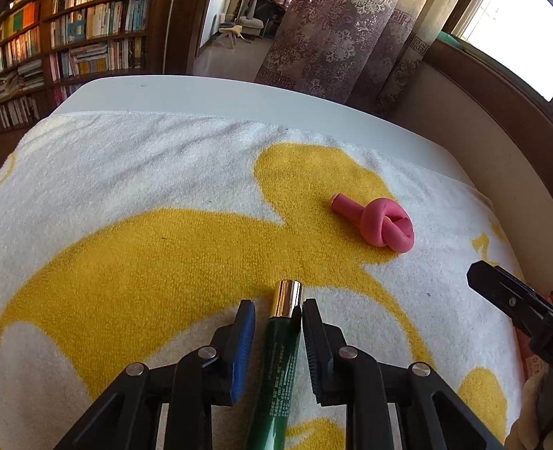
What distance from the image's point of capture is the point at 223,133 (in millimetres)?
221

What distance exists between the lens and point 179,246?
139 millimetres

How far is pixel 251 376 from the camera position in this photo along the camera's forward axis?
103mm

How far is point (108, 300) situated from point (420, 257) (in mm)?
245

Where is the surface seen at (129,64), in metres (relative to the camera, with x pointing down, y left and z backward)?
(-0.936, 0.835, -0.961)

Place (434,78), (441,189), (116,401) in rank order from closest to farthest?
(116,401), (441,189), (434,78)

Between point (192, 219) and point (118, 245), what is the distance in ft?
0.173

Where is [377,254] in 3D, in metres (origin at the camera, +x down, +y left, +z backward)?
(0.023, -0.081, -0.181)

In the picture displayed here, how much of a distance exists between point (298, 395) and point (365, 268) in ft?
0.338

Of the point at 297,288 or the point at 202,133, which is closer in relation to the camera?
the point at 297,288

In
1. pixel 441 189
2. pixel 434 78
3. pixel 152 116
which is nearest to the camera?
pixel 152 116

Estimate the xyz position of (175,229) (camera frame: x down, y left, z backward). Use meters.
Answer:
(0.002, 0.064, -0.144)

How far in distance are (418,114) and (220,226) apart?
784 millimetres

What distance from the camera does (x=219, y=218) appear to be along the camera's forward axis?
0.159 m

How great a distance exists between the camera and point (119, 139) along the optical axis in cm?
18.1

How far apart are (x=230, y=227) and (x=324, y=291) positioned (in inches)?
2.93

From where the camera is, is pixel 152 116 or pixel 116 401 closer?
pixel 116 401

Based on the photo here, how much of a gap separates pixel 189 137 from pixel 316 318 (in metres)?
0.189

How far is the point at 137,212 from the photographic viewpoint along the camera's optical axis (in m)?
0.143

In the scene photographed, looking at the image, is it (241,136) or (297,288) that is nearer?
(297,288)

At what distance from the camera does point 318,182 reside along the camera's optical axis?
209 millimetres

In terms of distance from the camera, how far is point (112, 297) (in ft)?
0.351

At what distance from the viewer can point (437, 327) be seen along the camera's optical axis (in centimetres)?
15.4
